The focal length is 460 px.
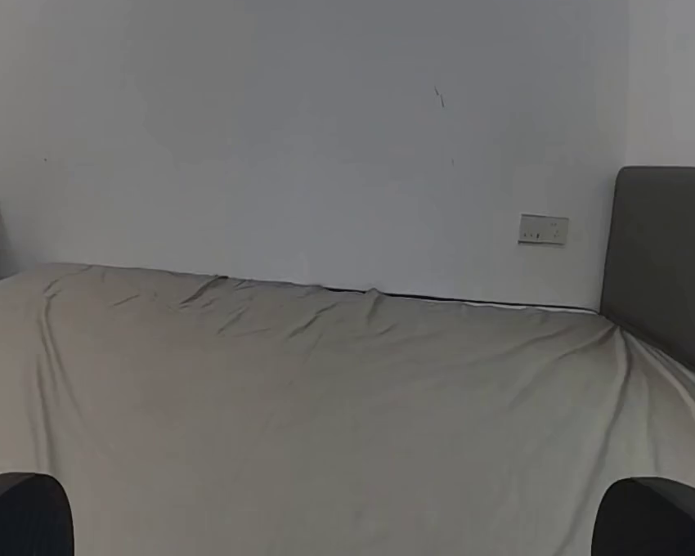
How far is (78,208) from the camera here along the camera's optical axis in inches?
57.13

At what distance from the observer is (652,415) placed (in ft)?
2.47

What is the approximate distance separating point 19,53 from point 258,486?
67.98 inches

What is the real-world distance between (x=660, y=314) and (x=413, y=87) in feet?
3.27

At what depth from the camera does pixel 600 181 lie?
1.42 meters

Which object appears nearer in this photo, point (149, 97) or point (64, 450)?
point (64, 450)

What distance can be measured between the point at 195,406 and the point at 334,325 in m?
0.50

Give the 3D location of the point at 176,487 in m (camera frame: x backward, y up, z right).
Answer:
(-0.530, -0.269, -0.215)

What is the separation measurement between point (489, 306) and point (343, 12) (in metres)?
1.04

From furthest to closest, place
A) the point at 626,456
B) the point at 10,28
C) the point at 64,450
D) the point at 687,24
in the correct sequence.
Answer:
the point at 10,28 → the point at 687,24 → the point at 626,456 → the point at 64,450

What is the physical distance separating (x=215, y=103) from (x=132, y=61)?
340 millimetres

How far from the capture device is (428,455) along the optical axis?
2.164 feet

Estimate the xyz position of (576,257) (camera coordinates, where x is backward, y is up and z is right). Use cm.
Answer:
(-147.6, 6.4, 78.8)

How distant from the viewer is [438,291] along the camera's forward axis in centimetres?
150.7

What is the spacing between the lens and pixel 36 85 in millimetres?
1341

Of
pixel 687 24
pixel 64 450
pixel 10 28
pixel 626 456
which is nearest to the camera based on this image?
pixel 64 450

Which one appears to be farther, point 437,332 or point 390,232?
point 390,232

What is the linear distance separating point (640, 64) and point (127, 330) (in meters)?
1.73

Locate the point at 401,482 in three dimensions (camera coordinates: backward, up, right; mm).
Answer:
(-591, -277, 74)

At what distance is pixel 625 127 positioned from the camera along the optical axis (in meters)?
1.37

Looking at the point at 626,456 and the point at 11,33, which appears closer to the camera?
the point at 626,456

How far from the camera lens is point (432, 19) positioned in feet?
4.27

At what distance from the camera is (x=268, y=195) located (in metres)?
1.44
